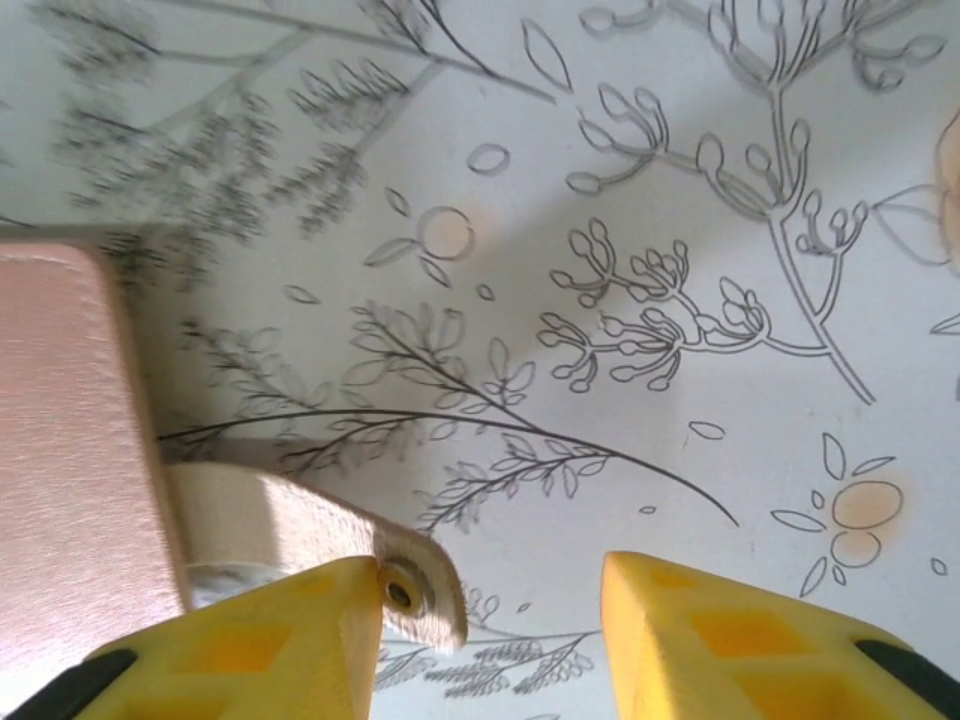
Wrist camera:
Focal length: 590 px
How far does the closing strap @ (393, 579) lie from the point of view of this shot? approximately 101 millimetres
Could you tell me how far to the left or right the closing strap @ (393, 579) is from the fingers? 17 millimetres to the left
